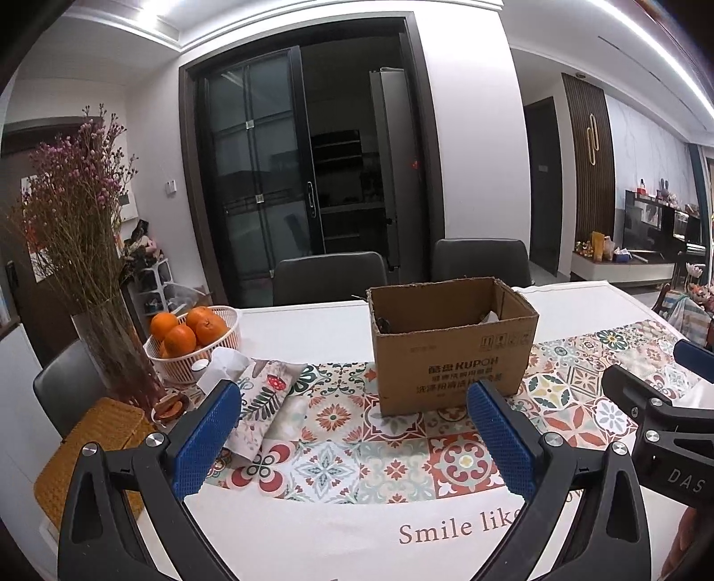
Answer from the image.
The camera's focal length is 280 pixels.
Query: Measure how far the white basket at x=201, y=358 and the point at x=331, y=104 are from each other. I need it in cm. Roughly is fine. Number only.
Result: 187
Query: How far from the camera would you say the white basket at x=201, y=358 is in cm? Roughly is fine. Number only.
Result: 48
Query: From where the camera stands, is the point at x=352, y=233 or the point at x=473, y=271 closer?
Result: point at x=473, y=271
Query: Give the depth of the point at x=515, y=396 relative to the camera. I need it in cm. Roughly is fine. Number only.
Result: 37
